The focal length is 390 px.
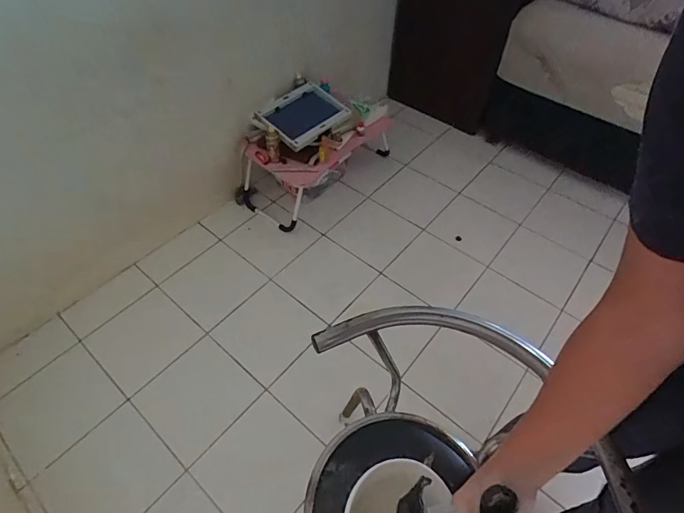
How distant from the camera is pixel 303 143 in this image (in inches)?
64.62

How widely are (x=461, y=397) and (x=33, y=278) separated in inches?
66.86

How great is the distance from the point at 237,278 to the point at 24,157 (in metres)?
0.77

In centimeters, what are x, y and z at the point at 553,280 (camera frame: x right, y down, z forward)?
(89.9, 10.2, 166.9)

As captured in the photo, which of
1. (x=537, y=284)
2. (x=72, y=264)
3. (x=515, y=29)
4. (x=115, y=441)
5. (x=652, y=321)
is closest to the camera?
(x=652, y=321)

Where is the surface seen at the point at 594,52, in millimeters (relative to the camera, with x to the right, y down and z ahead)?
(1103, -889, 1713)

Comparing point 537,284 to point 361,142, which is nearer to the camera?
point 537,284

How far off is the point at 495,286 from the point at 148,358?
1.39 m

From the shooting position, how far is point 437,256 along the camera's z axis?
1.65 metres

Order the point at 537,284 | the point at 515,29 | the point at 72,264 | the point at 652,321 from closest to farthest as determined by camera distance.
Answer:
the point at 652,321, the point at 72,264, the point at 537,284, the point at 515,29

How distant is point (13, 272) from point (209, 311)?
2.177 ft

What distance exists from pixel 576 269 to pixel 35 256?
2.10 metres

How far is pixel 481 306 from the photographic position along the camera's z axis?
158.7 centimetres

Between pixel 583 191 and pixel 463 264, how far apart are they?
857mm

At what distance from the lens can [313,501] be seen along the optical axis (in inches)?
27.21

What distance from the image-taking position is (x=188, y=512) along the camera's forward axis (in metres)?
1.09

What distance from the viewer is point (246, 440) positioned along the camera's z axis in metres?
1.22

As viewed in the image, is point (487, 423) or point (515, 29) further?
point (515, 29)

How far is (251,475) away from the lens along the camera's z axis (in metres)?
1.16

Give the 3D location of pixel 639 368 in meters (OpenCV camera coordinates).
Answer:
(0.268, 0.101, 0.354)

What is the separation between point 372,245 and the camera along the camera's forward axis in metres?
1.70

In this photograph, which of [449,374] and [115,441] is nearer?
[115,441]

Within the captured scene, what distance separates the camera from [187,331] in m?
1.52
